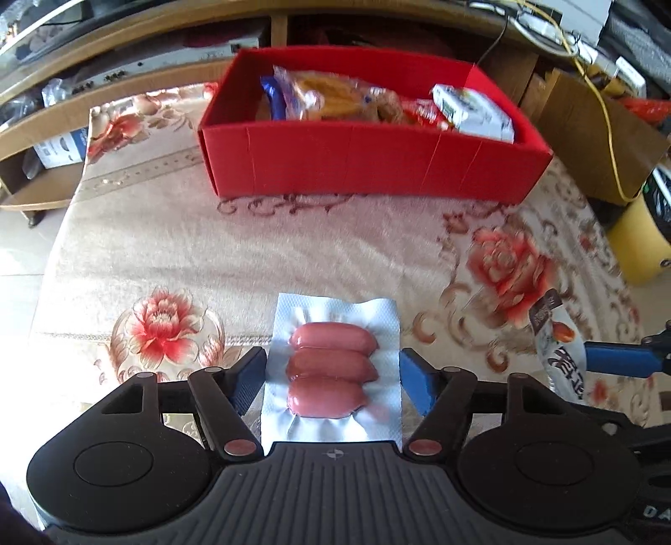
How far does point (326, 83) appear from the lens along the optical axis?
8.06 inches

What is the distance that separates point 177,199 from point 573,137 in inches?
23.52

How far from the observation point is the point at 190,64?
28.2 cm

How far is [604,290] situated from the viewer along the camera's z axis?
0.223 meters

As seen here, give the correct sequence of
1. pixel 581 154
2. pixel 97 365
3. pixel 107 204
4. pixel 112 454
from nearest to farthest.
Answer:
pixel 112 454
pixel 97 365
pixel 107 204
pixel 581 154

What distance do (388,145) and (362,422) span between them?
175 millimetres

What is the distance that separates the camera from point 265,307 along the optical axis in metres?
0.192

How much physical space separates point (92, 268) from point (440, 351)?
0.262 metres

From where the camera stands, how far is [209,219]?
8.77 inches

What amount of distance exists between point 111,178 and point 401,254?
0.283 meters

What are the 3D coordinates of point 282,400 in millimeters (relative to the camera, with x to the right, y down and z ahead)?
(-25, 56, 140)

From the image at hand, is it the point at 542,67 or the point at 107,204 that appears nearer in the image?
the point at 107,204

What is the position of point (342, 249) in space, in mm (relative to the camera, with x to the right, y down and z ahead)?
(5, -23, 219)

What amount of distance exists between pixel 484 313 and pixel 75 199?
1.254ft

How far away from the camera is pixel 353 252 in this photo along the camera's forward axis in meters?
0.219

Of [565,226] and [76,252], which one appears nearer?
[76,252]

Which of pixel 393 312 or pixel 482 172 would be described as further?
pixel 482 172

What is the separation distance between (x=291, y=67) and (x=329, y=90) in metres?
0.142

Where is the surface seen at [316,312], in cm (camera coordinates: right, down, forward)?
(-1.0, 1.6, 17.0)

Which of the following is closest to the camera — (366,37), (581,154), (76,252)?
(76,252)

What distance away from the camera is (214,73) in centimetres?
29.2

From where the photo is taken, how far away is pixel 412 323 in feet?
0.643

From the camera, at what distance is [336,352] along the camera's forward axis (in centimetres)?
14.8
